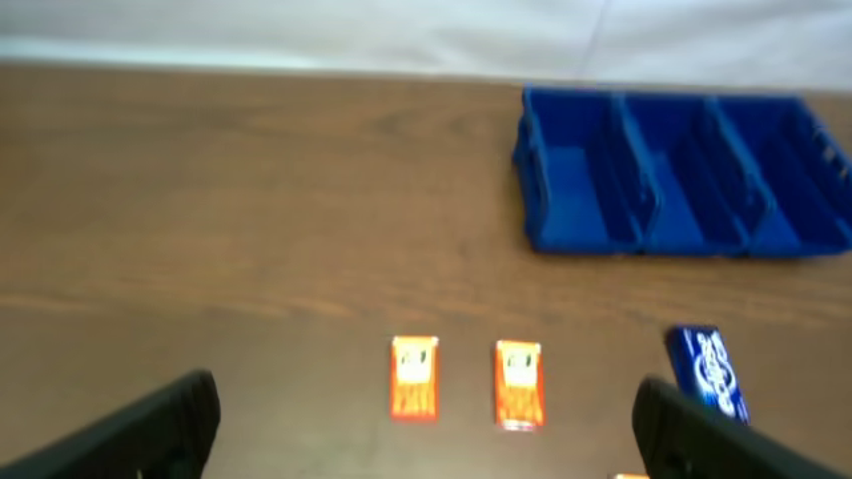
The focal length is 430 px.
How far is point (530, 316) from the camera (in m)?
0.38
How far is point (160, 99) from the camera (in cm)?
52.6
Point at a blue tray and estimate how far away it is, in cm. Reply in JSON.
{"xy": [690, 174], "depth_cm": 45.4}
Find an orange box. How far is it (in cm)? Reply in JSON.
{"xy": [413, 347], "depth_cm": 35.2}
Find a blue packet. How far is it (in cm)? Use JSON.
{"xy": [706, 374], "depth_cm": 33.4}
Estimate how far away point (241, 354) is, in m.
0.36
